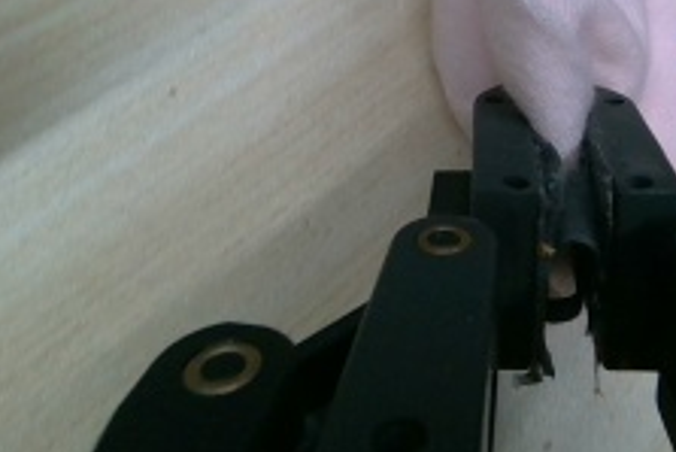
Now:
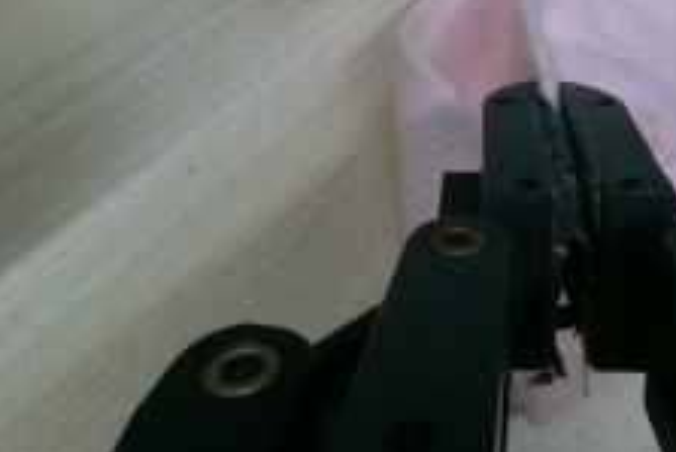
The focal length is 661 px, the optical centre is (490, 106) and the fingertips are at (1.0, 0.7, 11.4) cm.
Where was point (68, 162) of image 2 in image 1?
[35, 76]
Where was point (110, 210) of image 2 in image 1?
[79, 131]
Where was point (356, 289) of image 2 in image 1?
[351, 232]
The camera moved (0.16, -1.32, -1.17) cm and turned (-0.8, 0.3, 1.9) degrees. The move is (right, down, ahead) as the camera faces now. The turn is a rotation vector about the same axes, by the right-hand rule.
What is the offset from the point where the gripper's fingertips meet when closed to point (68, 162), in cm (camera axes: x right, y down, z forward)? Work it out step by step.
Match in image 1: (35, 76)
Lens distortion: small
With the camera's turn undone = (35, 76) rotated by (0.8, -0.3, -1.9) degrees = (29, 82)
Shift in y = 82 - 162 = -80 px
Pixels from centre = 82 - 106 = -24 px
Depth = (focal length * move down - pixels from centre * move ahead) / shift = (661 * (-1.32) - (-24) * (-1.17)) / (-80) = (-872.52 - 28.08) / (-80) = -900.6 / (-80) = 11.3 cm
Right of the camera = (x - centre x) * depth / focal length = (68 - 490) * 11.3 / 661 = -7.2 cm
Down from the camera = (y - centre y) * depth / focal length = (162 - 106) * 11.3 / 661 = 1.0 cm
Offset = (right, down, depth) - fingertips = (-7.2, 1.0, 11.3) - (1.0, 0.7, 11.4) = (-8.2, 0.3, -0.1) cm
Between the fingers? no
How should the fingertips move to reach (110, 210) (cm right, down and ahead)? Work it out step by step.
Match in image 1: (79, 131)
Lens distortion: small
With the camera's turn undone = (79, 131) rotated by (0.8, -0.3, -1.9) degrees = (75, 136)
Shift in y = 136 - 210 = -74 px
Pixels from centre = 136 - 106 = 30 px
Depth = (focal length * move down - pixels from centre * move ahead) / shift = (661 * (-1.32) - 30 * (-1.17)) / (-74) = (-872.52 - (-35.1)) / (-74) = -837.42 / (-74) = 11.3 cm
Right of the camera = (x - centre x) * depth / focal length = (110 - 490) * 11.3 / 661 = -6.5 cm
Down from the camera = (y - centre y) * depth / focal length = (210 - 106) * 11.3 / 661 = 1.8 cm
Offset = (right, down, depth) - fingertips = (-6.5, 1.8, 11.3) - (1.0, 0.7, 11.4) = (-7.5, 1.1, -0.1) cm
Between the fingers? no
